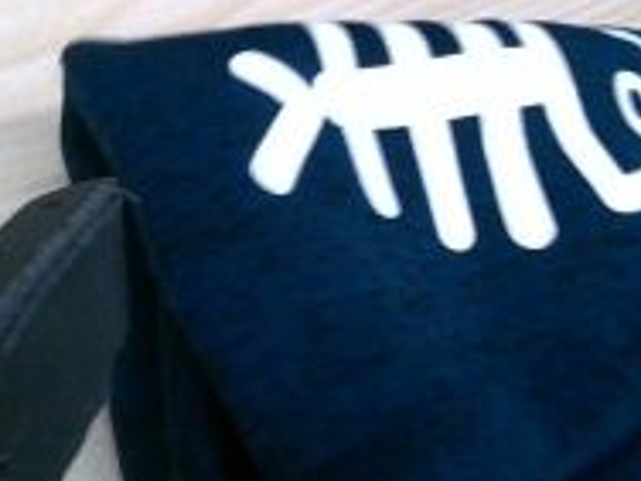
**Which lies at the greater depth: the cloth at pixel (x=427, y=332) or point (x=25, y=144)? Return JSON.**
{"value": "point (x=25, y=144)"}

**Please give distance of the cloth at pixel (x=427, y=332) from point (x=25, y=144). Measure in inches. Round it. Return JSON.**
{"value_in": 5}

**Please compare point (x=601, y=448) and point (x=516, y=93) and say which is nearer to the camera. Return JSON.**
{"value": "point (x=601, y=448)"}

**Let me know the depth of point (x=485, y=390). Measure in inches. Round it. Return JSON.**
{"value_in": 6}

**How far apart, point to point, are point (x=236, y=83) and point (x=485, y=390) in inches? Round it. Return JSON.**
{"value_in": 3}

